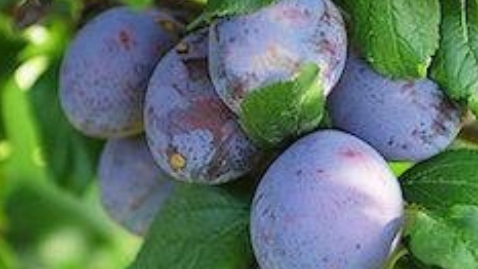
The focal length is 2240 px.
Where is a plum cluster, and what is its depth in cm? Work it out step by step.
Pixel: (208, 140)
Edges: (72, 46), (401, 218)
Size in the image = √((401 − 72)² + (218 − 46)²) = 371 px
Physical size ≈ 9.9 cm
Distance from the camera = focal length × physical size ÷ size in the image = 2240 × 9.9 ÷ 371 = 59.8 cm
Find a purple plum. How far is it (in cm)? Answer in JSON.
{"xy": [325, 216], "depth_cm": 57.0}
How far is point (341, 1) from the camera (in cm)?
60.5
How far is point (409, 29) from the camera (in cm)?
58.0
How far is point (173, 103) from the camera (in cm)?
60.7
